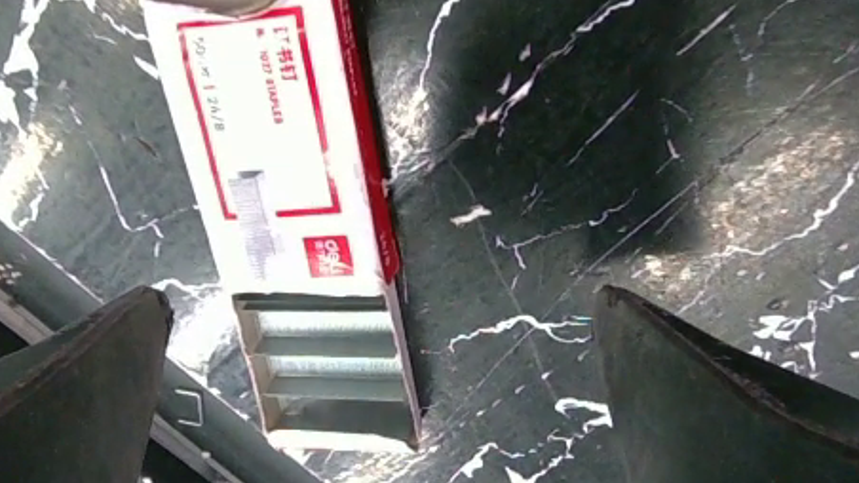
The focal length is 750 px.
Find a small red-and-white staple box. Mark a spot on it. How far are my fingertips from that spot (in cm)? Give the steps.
Where the fingertips would meet: pixel (382, 307), depth ≈ 14.9 cm
Small red-and-white staple box: pixel (274, 154), depth ≈ 15.3 cm
Ahead = object depth - fingertip depth = 15.3 - 14.9 = 0.4 cm
Right of the fingertips ≈ -2.2 cm
Down from the fingertips ≈ -3.1 cm
Straight-line distance = √(ahead² + right² + down²) = √(0.4² + (-2.2)² + (-3.1)²) = 3.8 cm
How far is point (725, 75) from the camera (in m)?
0.139
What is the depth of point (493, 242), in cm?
16.4
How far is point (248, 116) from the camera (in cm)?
15.0
